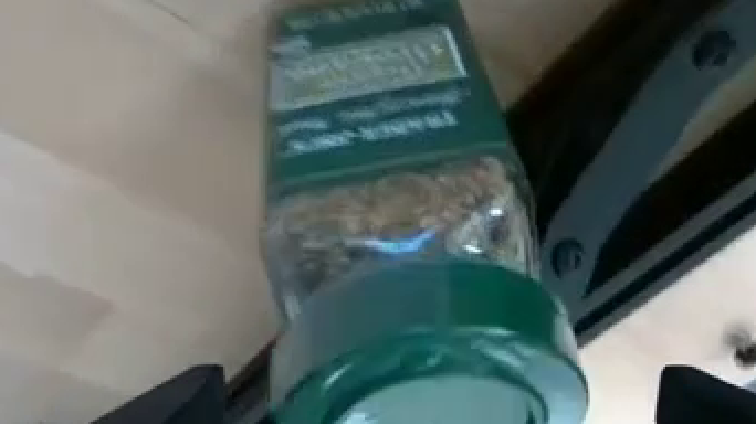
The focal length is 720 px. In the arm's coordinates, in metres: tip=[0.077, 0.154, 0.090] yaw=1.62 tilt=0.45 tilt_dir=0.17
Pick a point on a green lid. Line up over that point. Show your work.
Green lid: at (425, 376)
Going straight down, the gripper lands at: (447, 393)
Offset right in the picture: about -0.004 m
Offset up in the picture: about 0.012 m
Picture right, in the arm's axes = (cos(yaw), sin(yaw)) = (cos(1.62), sin(1.62)) = (-0.049, 0.999)
Picture up, in the arm's axes = (-sin(yaw), cos(yaw)) = (-0.999, -0.049)
Move = offset right * picture right + offset up * picture up = -0.004 * (-0.049, 0.999) + 0.012 * (-0.999, -0.049) = (-0.012, -0.005) m
Target = tip + move = (0.077, 0.154) + (-0.012, -0.005) = (0.065, 0.149) m
Length of the move = sqrt((-0.012)^2 + (-0.005)^2) = 0.013 m
Already lined up (within 0.02 m)? 0.013 < 0.02, so yes
